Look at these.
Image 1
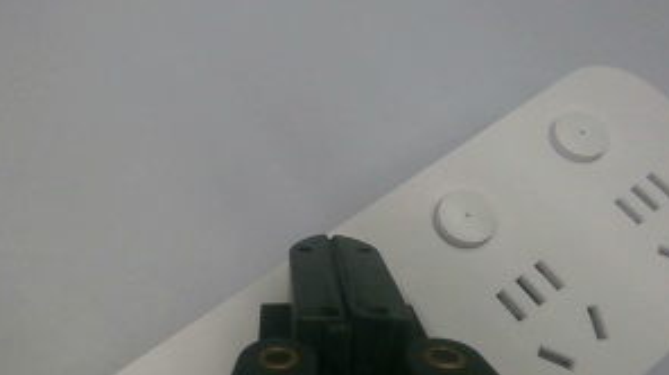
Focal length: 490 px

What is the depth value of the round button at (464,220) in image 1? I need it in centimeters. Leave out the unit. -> 12
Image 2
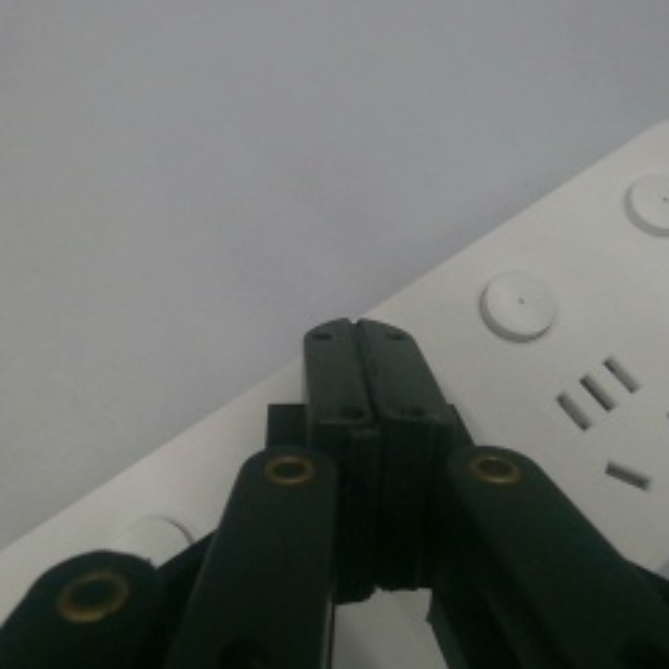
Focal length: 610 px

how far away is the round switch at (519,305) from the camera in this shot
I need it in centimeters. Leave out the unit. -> 12
